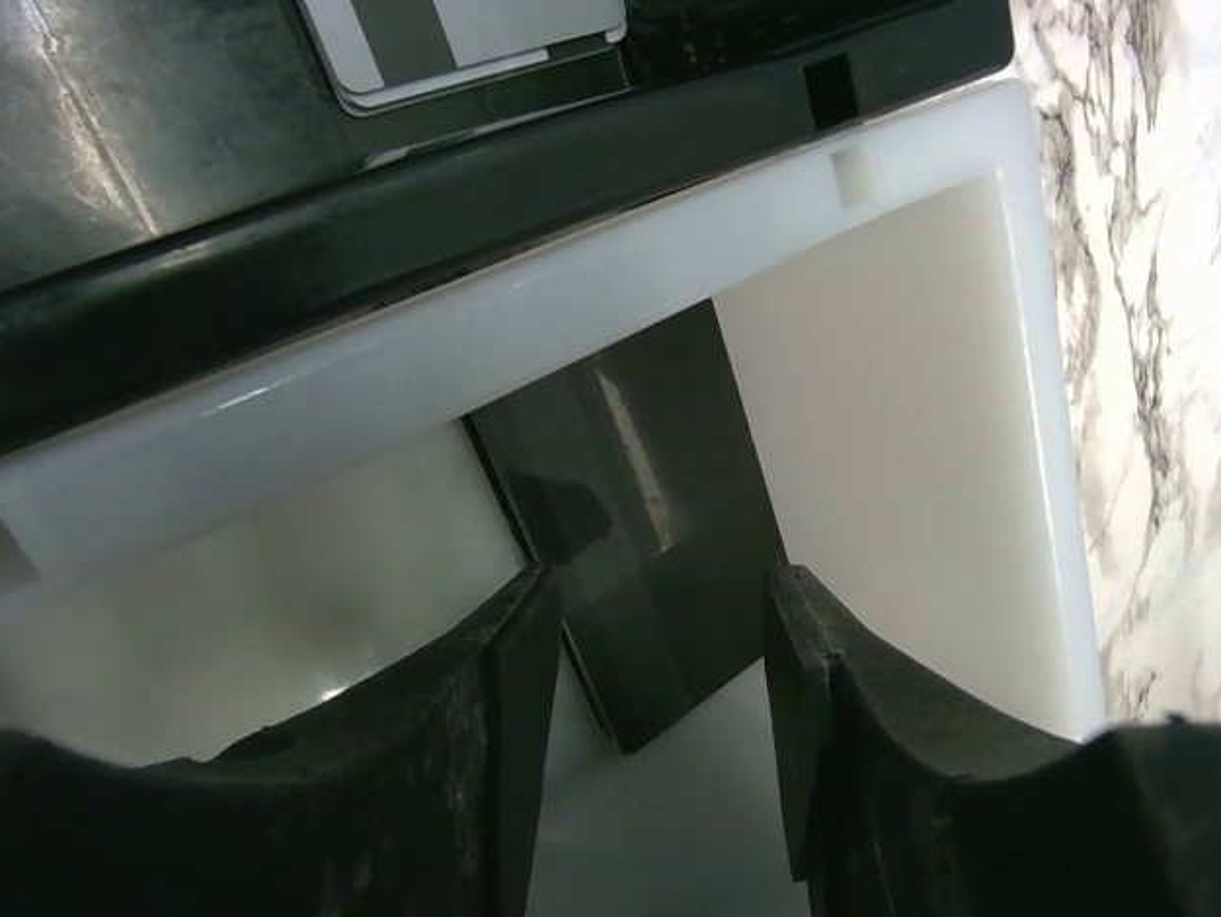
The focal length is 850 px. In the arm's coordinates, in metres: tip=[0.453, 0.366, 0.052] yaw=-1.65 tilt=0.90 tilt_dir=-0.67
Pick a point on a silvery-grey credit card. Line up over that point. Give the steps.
Silvery-grey credit card: pixel (406, 47)
Where the gripper would land: (594, 548)
Gap right in the image ≈ -0.032 m
Gap up in the image ≈ 0.088 m
Image right, in the arm's axes = (cos(yaw), sin(yaw)) = (cos(-1.65), sin(-1.65)) = (-0.079, -0.997)
Image up, in the arm's axes = (-sin(yaw), cos(yaw)) = (0.997, -0.079)
Move = gap right × image right + gap up × image up = -0.032 × (-0.079, -0.997) + 0.088 × (0.997, -0.079) = (0.090, 0.025) m
Goal = tip + move = (0.453, 0.366) + (0.090, 0.025) = (0.543, 0.391) m
Distance to move = √(0.090² + 0.025²) = 0.093 m
Lined up before moving (within 0.02 m)? 0.093 ≥ 0.02, so no
